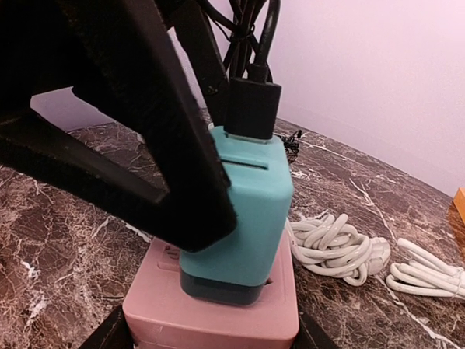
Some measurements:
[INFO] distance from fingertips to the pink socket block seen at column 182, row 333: 2 cm
